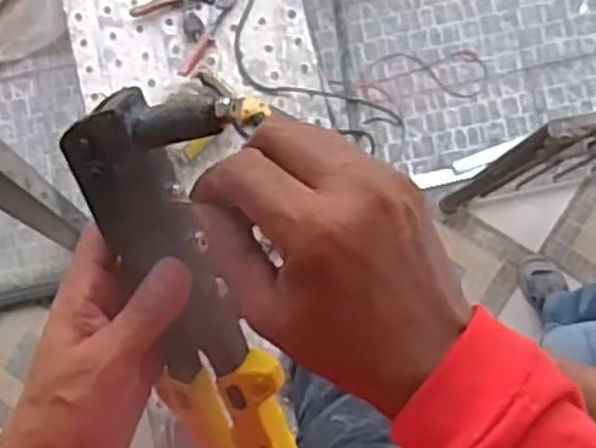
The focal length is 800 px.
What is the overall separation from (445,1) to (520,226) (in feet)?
2.317

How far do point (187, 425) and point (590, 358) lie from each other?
1.391 m

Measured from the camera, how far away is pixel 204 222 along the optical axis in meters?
0.345

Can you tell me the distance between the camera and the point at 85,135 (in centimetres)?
34.4

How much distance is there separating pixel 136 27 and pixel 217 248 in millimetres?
1196

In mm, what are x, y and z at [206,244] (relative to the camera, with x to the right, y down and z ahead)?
(-41, 9, 348)

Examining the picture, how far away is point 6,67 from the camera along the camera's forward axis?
236.2 cm

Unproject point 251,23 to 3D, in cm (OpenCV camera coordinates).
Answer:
(-8.9, -35.8, 146.3)

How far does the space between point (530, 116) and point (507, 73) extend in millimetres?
148

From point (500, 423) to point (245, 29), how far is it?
48.74 inches

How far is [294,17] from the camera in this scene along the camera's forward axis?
1462 mm

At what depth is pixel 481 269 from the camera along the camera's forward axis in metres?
2.365

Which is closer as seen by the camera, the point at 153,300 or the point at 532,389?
the point at 532,389

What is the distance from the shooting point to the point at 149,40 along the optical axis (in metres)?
1.448

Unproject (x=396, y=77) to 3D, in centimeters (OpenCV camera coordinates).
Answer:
(27.8, -42.5, 244.7)

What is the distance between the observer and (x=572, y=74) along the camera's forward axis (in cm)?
257.8

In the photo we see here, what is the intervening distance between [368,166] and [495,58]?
232.4 centimetres

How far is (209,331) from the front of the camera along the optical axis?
392 millimetres

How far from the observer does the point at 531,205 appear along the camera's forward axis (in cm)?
238.5
